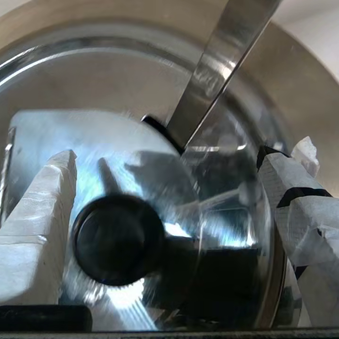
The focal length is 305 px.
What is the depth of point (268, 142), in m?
0.12
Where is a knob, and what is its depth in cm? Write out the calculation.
Pixel: (118, 240)
Opposite edges: (76, 261), (159, 217)
Apparent size = sqrt((159 - 76)^2 + (261 - 217)^2) = 94 px
Actual size ≈ 3.1 cm
Depth = focal length * actual size / apparent size = 305 * 3.1 / 94 = 10.1 cm
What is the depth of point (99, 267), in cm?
9.8
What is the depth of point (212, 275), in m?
0.10
